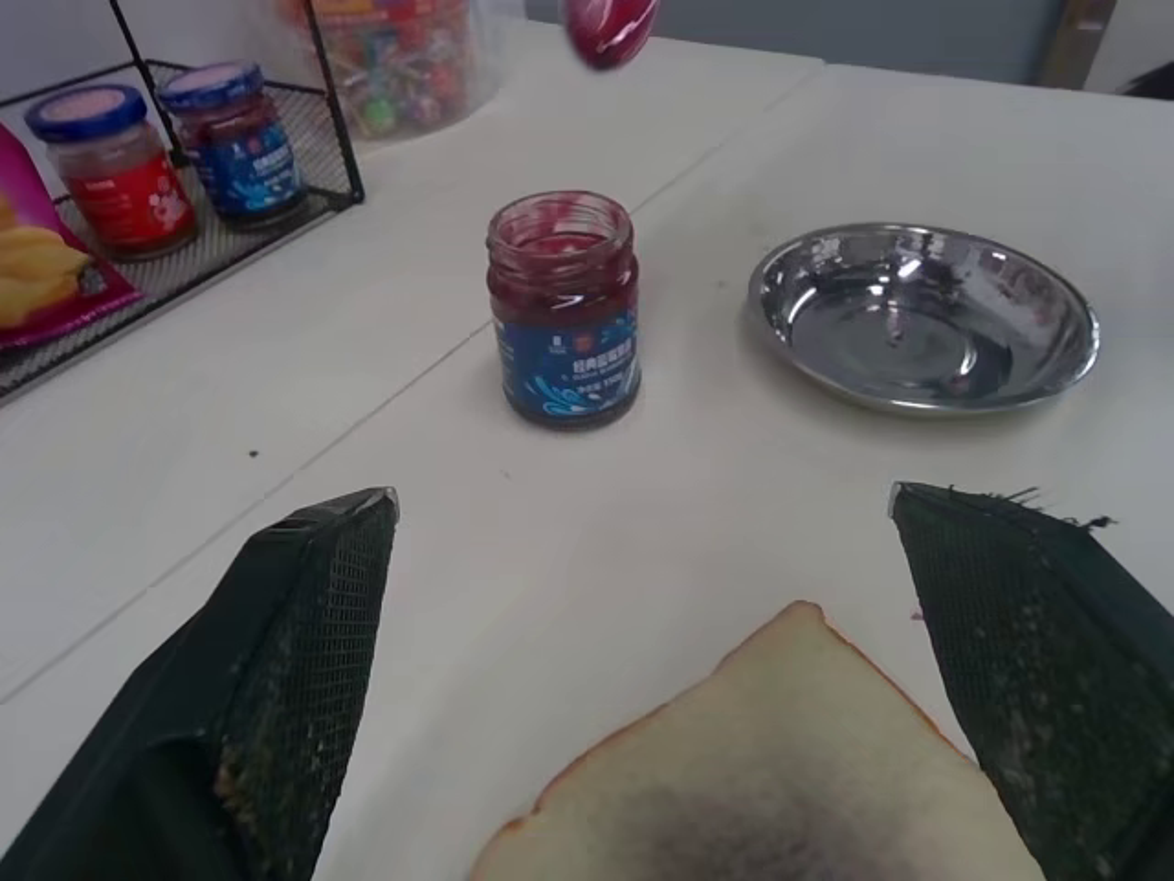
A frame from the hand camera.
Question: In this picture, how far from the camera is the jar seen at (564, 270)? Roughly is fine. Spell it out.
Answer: twenty-five centimetres

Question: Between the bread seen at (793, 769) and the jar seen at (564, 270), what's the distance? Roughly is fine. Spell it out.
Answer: seventeen centimetres

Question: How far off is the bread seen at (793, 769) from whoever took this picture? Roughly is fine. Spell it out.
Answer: eighteen centimetres

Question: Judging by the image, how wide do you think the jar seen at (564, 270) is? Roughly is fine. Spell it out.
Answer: five centimetres

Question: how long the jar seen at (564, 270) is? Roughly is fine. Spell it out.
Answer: nine centimetres

